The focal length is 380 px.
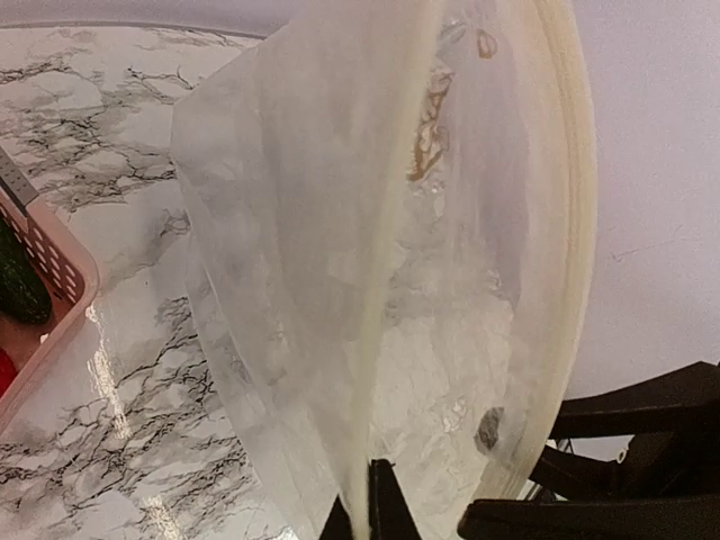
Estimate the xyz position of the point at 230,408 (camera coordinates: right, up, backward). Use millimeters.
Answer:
(-102, -98, -260)

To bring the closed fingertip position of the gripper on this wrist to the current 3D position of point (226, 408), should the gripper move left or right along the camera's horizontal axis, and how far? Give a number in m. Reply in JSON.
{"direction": "left", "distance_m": 0.105}

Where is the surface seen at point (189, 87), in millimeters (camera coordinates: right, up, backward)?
(-180, 193, -323)

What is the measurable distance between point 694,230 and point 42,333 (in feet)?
2.278

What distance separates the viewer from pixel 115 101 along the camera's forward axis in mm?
267

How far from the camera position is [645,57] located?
370mm

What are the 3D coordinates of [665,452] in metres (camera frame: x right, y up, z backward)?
(0.094, -0.055, -0.085)

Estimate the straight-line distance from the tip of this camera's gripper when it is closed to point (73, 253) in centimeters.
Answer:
17.3

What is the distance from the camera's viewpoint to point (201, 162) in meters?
0.298

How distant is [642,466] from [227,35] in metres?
0.527

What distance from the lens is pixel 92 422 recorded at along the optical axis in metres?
0.194

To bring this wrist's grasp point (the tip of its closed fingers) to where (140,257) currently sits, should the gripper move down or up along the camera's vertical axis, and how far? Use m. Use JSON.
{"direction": "up", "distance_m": 0.069}

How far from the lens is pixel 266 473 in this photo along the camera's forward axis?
0.845 ft

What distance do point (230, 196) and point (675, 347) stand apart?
602mm

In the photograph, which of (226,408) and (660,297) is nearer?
(226,408)

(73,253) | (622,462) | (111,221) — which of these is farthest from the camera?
(111,221)

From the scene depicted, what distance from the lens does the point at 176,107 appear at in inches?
12.11

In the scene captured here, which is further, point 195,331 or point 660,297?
point 660,297

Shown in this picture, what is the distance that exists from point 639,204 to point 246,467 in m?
0.562

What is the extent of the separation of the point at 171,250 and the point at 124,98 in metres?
0.160

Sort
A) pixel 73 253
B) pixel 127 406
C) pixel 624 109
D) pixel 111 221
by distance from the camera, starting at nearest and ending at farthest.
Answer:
1. pixel 73 253
2. pixel 127 406
3. pixel 111 221
4. pixel 624 109

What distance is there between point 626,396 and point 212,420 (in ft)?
0.842

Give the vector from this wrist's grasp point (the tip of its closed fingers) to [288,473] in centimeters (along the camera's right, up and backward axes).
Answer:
(-6.2, -9.8, -17.1)

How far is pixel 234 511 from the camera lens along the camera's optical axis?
0.762 ft

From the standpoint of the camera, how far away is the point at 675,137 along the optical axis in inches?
14.70

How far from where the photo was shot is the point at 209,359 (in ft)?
0.864

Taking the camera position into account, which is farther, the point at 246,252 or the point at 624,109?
the point at 624,109
